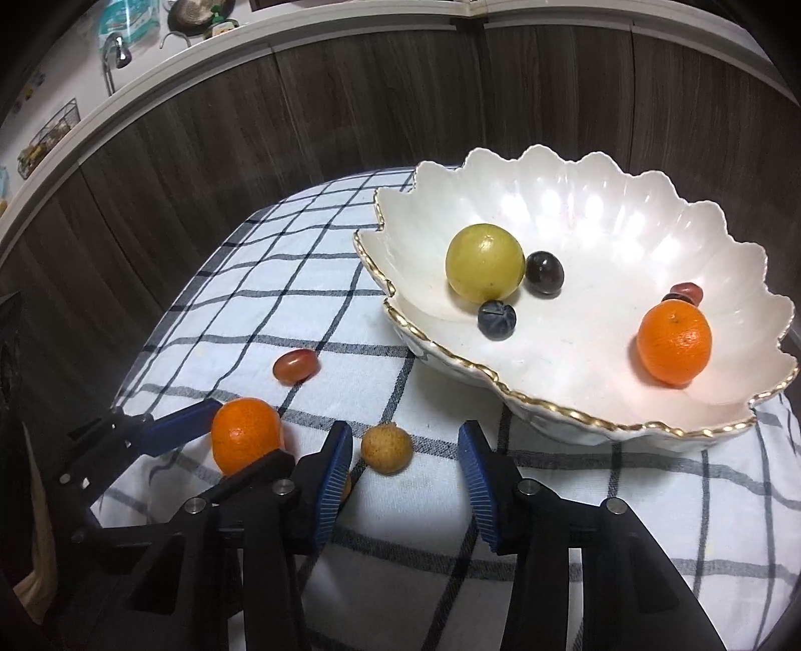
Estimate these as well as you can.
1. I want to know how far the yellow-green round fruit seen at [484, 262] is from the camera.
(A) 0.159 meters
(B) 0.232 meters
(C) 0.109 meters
A
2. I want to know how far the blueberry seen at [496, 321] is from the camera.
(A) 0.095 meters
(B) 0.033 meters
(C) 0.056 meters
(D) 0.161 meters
D
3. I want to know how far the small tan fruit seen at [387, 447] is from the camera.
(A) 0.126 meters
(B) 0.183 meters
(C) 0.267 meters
A
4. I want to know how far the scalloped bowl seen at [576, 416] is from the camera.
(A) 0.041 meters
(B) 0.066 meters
B
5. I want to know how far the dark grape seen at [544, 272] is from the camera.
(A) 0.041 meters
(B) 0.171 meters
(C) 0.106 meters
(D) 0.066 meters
B
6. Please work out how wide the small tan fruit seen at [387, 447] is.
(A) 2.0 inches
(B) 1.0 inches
B
